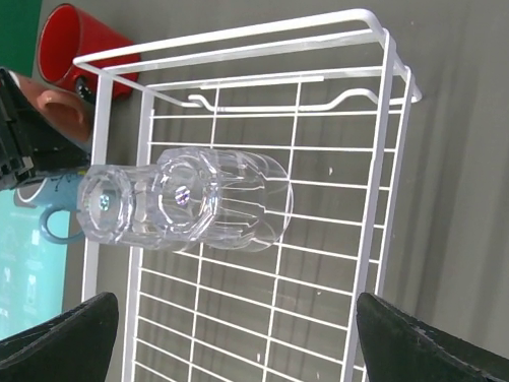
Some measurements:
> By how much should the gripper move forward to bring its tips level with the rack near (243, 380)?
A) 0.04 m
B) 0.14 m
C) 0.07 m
C
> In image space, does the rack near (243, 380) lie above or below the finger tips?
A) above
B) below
B
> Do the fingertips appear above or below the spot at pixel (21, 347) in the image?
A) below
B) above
B
